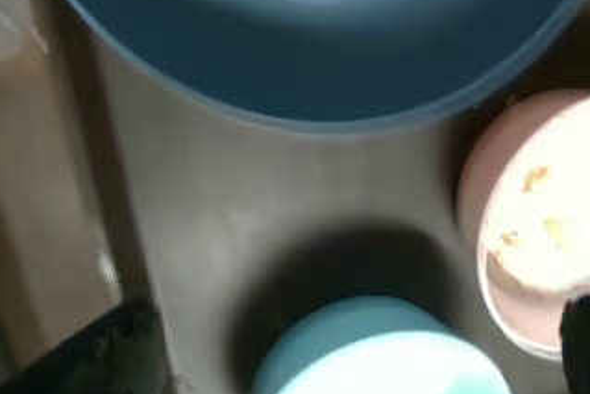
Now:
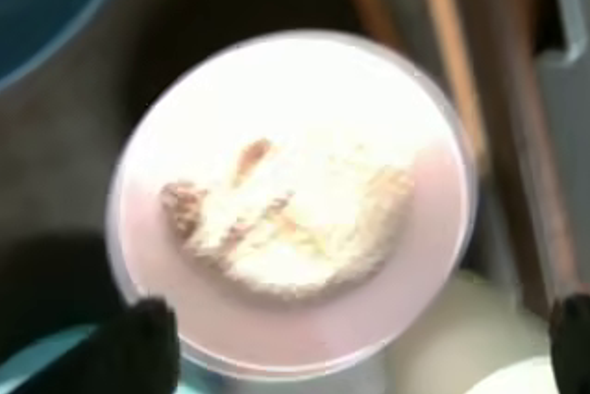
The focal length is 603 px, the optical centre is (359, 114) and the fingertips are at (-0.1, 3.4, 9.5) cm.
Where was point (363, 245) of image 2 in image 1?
out of view
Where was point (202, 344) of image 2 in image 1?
[501, 319]
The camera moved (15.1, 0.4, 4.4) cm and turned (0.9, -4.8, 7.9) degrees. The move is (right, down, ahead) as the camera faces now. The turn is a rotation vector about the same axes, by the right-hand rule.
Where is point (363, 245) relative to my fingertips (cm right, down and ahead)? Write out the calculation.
In image 1: out of view, so can't triangulate
Depth by eye: about 23.5 cm
Right of the camera = (x - centre x) * depth / focal length = (363 - 359) * 23.5 / 603 = 0.2 cm
Down from the camera = (y - centre y) * depth / focal length = (245 - 114) * 23.5 / 603 = 5.1 cm
From the fingertips = (right, down, depth) - fingertips = (0.2, 5.1, 23.5) - (-0.1, 3.4, 9.5) = (0.3, 1.7, 14.0) cm
If I closed now, would that point be between the fingertips? no
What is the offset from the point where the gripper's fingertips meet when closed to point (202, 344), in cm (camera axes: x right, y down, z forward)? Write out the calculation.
In image 1: (501, 319)
Lens distortion: small
Corrected for the turn = (501, 319) rotated by (-0.9, 4.8, -7.9) degrees = (585, 309)
Disparity in x = 585 - 202 = 383 px
Pixels from centre = 585 - 359 = 226 px
Depth = (focal length * move right - pixels from centre * move ahead) / disparity = (603 * 15.1 - 226 * 4.4) / 383 = (9105.3 - 994.4) / 383 = 8110.9 / 383 = 21.2 cm
Right of the camera = (x - centre x) * depth / focal length = (202 - 359) * 21.2 / 603 = -5.5 cm
Down from the camera = (y - centre y) * depth / focal length = (344 - 114) * 21.2 / 603 = 8.1 cm
From the fingertips = (right, down, depth) - fingertips = (-5.5, 8.1, 21.2) - (-0.1, 3.4, 9.5) = (-5.4, 4.7, 11.7) cm
If I closed now, would that point be between the fingertips? no
